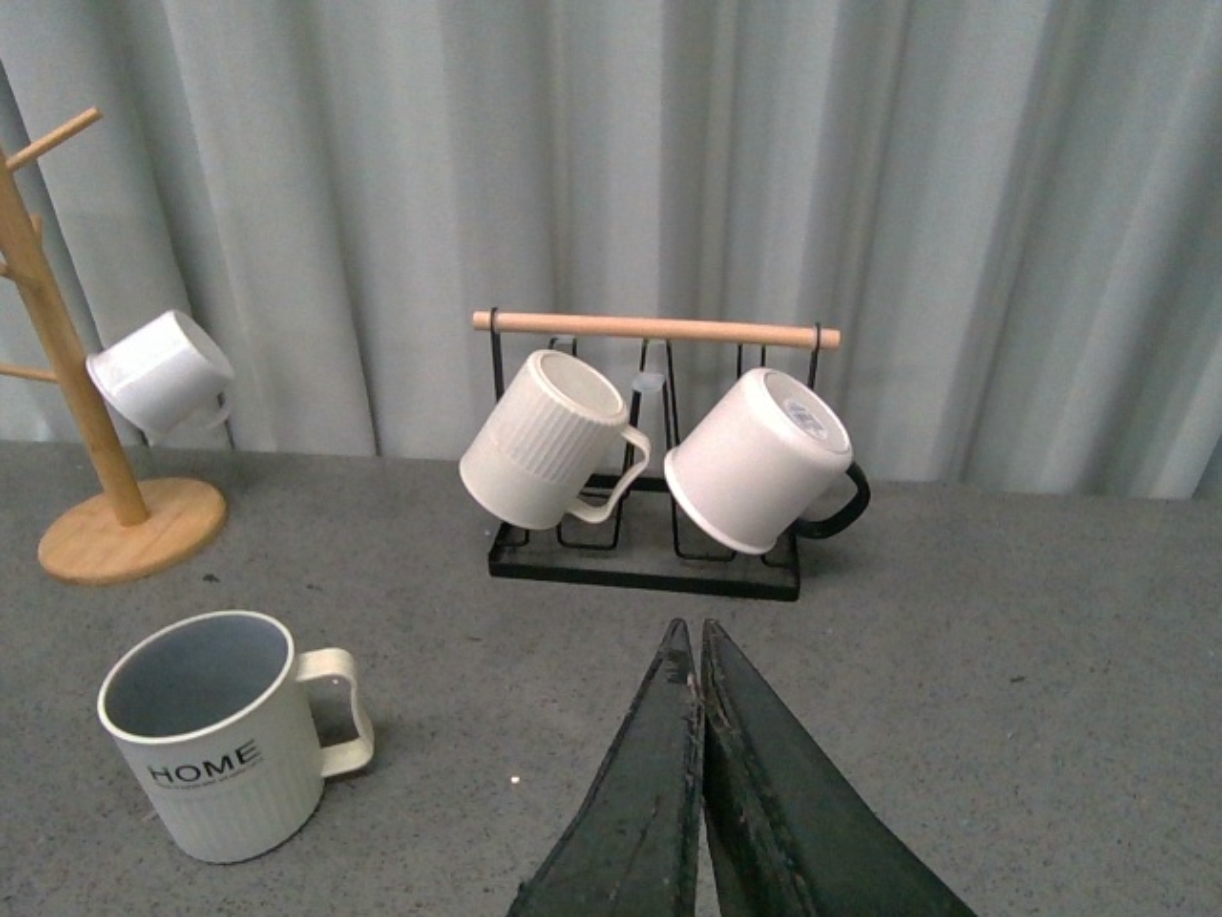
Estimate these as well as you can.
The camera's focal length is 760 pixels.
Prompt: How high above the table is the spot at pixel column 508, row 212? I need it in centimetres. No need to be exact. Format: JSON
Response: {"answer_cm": 22}

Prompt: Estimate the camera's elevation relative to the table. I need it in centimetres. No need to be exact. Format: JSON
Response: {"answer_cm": 35}

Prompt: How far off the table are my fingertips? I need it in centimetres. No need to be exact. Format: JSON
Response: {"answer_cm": 28}

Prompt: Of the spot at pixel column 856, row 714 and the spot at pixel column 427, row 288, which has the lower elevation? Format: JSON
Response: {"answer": "spot at pixel column 856, row 714"}

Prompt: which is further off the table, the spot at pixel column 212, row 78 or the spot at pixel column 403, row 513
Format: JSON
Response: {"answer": "spot at pixel column 212, row 78"}

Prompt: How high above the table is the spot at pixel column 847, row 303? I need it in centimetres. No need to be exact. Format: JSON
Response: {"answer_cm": 15}

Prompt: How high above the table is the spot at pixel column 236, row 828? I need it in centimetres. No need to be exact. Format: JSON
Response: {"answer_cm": 3}

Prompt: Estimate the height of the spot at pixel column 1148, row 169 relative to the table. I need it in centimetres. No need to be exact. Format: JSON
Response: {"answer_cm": 27}

